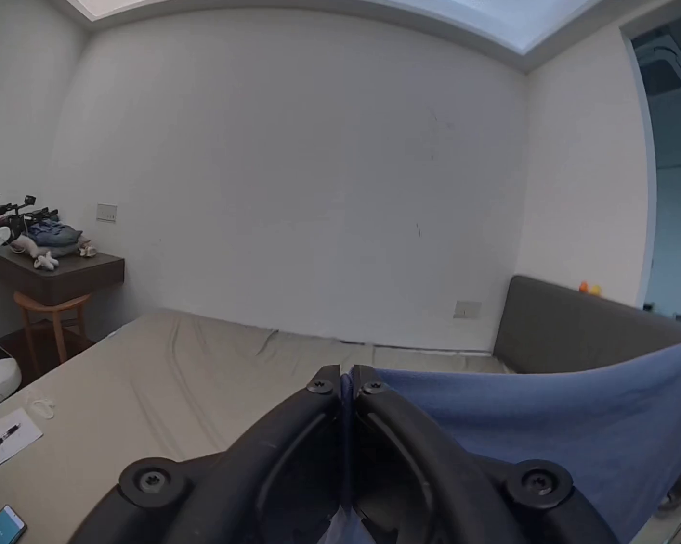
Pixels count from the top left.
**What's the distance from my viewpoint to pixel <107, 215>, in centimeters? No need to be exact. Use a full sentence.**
The camera is separated from pixel <107, 215> by 123 centimeters.

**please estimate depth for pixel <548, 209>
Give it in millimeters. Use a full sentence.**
The depth of pixel <548, 209> is 1198 millimeters.

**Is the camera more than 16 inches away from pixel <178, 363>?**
Yes.

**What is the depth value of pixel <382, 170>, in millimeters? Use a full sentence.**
Pixel <382, 170> lies at roughly 1307 millimeters from the camera.

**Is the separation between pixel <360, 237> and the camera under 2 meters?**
Yes.

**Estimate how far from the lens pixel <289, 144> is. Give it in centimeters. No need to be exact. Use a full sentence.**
Pixel <289, 144> lies at roughly 125 centimeters from the camera.

